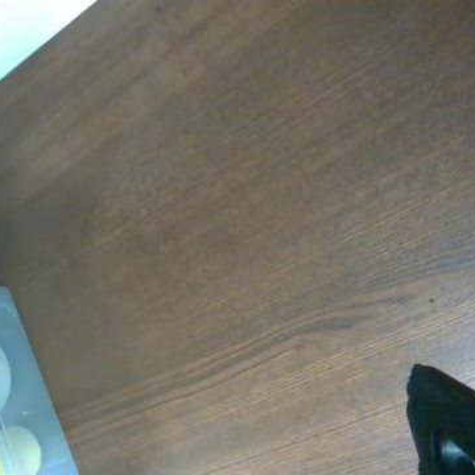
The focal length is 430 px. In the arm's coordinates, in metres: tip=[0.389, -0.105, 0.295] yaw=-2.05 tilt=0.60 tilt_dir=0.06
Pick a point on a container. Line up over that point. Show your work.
Container: pixel (16, 346)
Spot straight below the gripper: (299, 301)
Offset right in the image ~ -0.294 m
Offset up in the image ~ -0.056 m
Image right, in the arm's axes = (cos(yaw), sin(yaw)) = (cos(-2.05), sin(-2.05)) = (-0.461, -0.887)
Image up, in the arm's axes = (-sin(yaw), cos(yaw)) = (0.887, -0.461)
Move = offset right * image right + offset up * image up = -0.294 * (-0.461, -0.887) + (-0.056) * (0.887, -0.461) = (0.086, 0.287) m
Target = tip + move = (0.389, -0.105) + (0.086, 0.287) = (0.475, 0.182) m
Length of the move = sqrt(0.086**2 + 0.287**2) = 0.300 m
Already lined up (within 0.02 m)? 0.300 >= 0.02, so no
